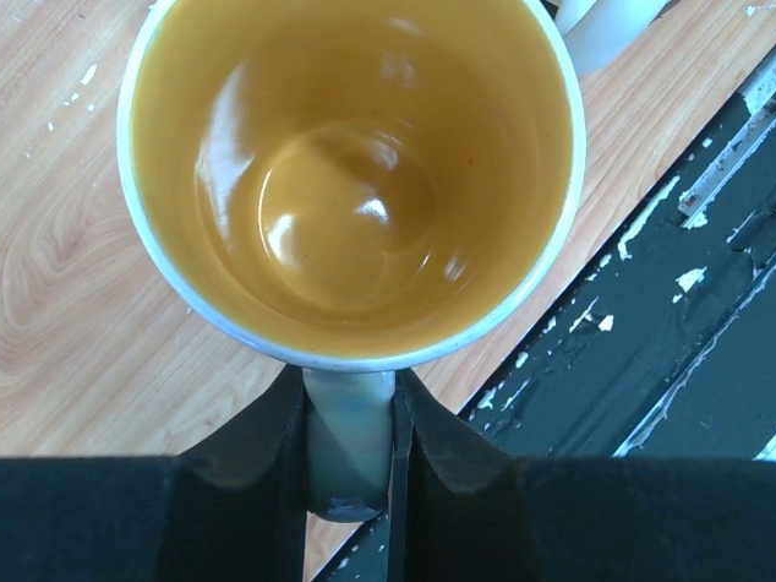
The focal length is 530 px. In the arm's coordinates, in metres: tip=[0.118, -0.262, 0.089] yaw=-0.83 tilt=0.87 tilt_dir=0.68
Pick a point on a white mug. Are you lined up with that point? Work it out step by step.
White mug: pixel (362, 404)
Where the gripper would land, going straight down: (345, 341)
Offset right in the image ≈ -0.001 m
Offset up in the image ≈ -0.003 m
Image right, in the arm's axes = (cos(yaw), sin(yaw)) = (cos(-0.83), sin(-0.83)) = (0.675, -0.738)
Image up, in the arm's axes = (-sin(yaw), cos(yaw)) = (0.738, 0.675)
Move = offset right × image right + offset up × image up = -0.001 × (0.675, -0.738) + (-0.003) × (0.738, 0.675) = (-0.003, -0.001) m
Goal = tip + move = (0.118, -0.262) + (-0.003, -0.001) = (0.115, -0.263) m
Length of the move = √((-0.003)² + (-0.001)²) = 0.003 m
Lined up (within 0.02 m)? 0.003 < 0.02, so yes
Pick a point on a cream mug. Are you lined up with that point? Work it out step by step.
Cream mug: pixel (351, 131)
Where the gripper would land, going straight down: (345, 341)
Offset right in the image ≈ -0.003 m
Offset up in the image ≈ 0.065 m
Image right, in the arm's axes = (cos(yaw), sin(yaw)) = (cos(-0.83), sin(-0.83)) = (0.675, -0.738)
Image up, in the arm's axes = (-sin(yaw), cos(yaw)) = (0.738, 0.675)
Move = offset right × image right + offset up × image up = -0.003 × (0.675, -0.738) + 0.065 × (0.738, 0.675) = (0.046, 0.046) m
Goal = tip + move = (0.118, -0.262) + (0.046, 0.046) = (0.164, -0.216) m
Length of the move = √(0.046² + 0.046²) = 0.065 m
Lined up (within 0.02 m)? 0.065 ≥ 0.02, so no
